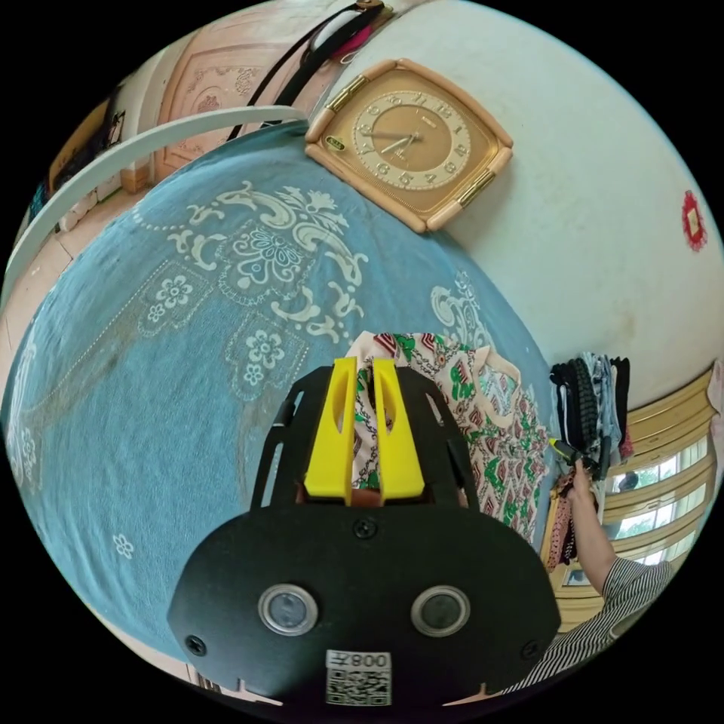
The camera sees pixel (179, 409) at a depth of 0.14 m.
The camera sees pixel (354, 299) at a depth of 0.27 m.
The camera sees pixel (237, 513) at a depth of 0.13 m.
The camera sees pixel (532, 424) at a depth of 0.50 m.
